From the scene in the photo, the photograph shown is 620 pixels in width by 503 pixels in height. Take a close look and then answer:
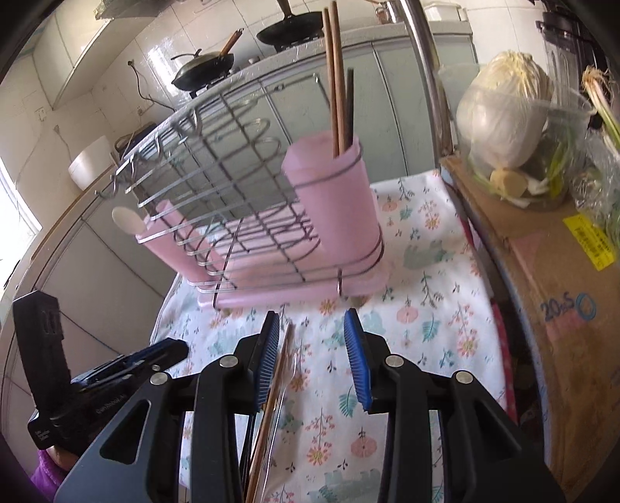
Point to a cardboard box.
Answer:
(542, 291)

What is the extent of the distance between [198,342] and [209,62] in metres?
1.06

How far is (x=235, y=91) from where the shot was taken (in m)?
0.65

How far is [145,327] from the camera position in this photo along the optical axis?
823 millimetres

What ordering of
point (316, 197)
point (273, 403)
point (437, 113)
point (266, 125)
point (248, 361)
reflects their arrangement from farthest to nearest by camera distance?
point (266, 125) > point (437, 113) > point (273, 403) > point (316, 197) > point (248, 361)

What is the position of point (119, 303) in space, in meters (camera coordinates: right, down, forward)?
(-0.788, 0.198, 0.728)

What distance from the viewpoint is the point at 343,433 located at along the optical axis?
0.566 ft

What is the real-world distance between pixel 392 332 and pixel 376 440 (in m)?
0.11

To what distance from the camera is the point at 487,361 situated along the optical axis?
154 millimetres

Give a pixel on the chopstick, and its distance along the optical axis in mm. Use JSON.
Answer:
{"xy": [271, 406], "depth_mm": 209}

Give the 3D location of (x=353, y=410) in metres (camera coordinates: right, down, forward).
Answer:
(0.039, 0.144, 0.185)

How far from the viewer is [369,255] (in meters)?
0.21

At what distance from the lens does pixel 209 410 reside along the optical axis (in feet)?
0.18

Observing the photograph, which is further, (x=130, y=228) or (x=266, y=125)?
(x=266, y=125)

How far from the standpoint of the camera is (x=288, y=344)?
25.5 centimetres

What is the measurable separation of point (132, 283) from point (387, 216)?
103.1 cm

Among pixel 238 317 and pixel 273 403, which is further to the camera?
pixel 238 317

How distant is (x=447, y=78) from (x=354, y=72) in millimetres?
508

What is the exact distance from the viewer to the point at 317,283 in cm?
24.8
